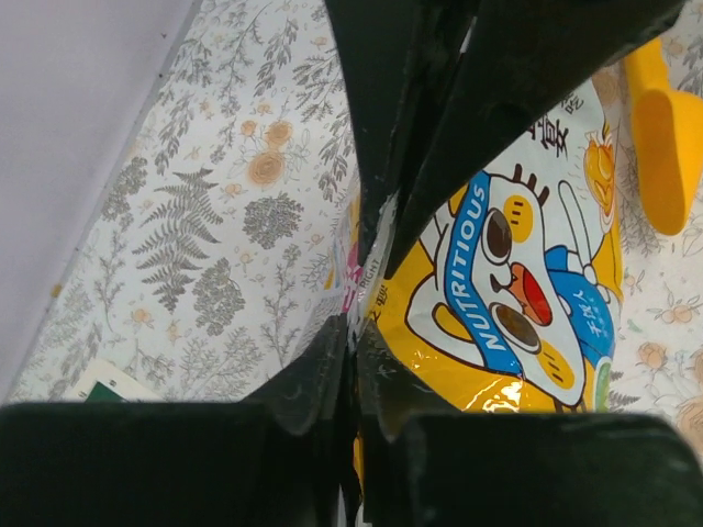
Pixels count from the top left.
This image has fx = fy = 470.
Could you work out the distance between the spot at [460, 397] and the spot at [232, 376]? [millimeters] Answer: My estimate is 304 millimeters.
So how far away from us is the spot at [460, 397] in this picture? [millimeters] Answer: 157 millimeters or so.
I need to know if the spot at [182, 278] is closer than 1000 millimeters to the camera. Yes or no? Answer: yes
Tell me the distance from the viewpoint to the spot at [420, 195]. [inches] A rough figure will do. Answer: 4 inches from the camera.
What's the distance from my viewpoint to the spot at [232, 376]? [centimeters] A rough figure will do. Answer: Somewhere near 42 centimeters.
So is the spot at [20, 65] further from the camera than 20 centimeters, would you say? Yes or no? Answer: yes
